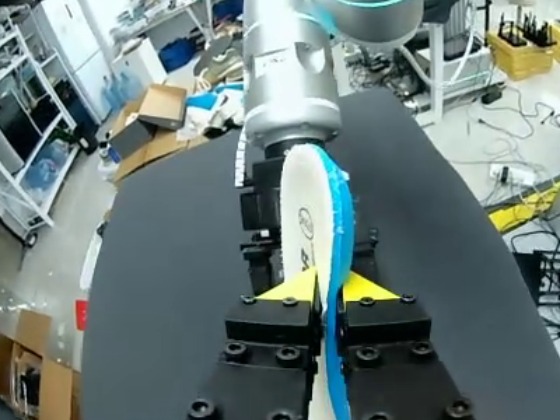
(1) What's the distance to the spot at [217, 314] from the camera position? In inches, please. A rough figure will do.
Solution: 15 inches.
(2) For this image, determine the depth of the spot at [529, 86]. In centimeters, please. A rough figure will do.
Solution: 133 centimeters.
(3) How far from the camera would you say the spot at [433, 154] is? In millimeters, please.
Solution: 410 millimeters.
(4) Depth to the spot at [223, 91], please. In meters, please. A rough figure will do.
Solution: 1.10 meters.
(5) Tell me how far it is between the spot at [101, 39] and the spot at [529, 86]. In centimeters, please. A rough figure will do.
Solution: 489 centimeters.
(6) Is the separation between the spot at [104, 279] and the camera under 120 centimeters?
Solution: Yes.
